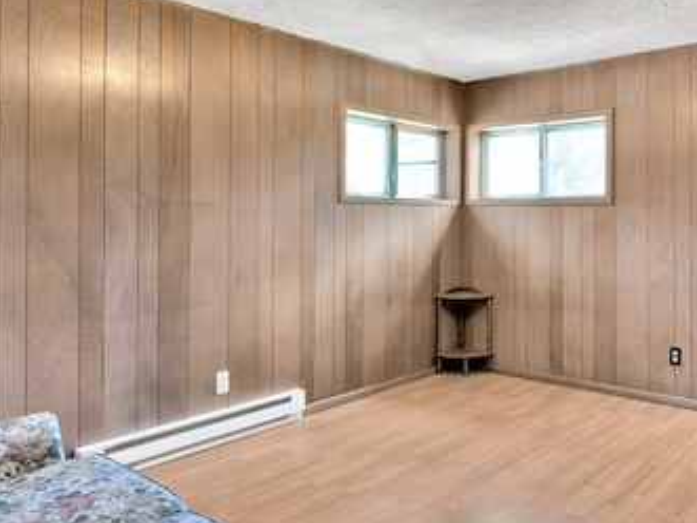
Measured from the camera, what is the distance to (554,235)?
4.30 m

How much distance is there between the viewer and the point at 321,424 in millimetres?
3800

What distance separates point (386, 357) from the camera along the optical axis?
4.48 meters

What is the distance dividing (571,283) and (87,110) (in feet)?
10.3

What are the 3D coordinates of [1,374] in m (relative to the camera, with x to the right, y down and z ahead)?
(-1.39, 0.44, 2.93)

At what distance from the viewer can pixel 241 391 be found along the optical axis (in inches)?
146

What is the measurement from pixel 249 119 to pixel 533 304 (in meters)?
2.42

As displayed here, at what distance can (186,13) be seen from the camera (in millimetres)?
3323

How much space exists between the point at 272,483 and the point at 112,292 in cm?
117

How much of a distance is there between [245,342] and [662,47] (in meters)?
3.14

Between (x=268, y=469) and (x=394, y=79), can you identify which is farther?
(x=394, y=79)

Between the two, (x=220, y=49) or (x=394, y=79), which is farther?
(x=394, y=79)

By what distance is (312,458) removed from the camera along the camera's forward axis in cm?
329

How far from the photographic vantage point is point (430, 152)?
485 centimetres

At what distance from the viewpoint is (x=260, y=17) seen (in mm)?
3443

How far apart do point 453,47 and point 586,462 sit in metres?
2.58

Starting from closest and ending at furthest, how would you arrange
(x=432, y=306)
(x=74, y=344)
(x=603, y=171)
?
(x=74, y=344) → (x=603, y=171) → (x=432, y=306)

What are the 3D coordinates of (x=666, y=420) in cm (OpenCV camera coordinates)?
(189, 95, 346)

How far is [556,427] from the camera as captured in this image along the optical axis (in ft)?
11.5

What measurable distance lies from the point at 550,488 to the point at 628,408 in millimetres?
1317

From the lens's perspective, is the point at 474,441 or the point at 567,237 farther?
the point at 567,237

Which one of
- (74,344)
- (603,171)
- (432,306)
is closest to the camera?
(74,344)

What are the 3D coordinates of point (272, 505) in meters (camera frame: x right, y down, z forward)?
(-0.29, 1.01, 2.82)
